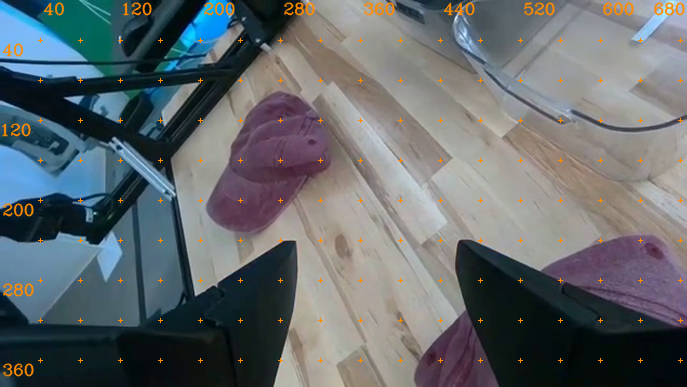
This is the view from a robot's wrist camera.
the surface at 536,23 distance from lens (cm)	33.5
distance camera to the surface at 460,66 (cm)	38.7
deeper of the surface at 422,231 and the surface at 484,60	surface at 422,231
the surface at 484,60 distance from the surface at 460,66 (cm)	14.6
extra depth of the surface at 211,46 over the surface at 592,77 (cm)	48.1
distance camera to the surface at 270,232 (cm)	47.2
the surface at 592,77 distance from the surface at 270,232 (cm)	39.5
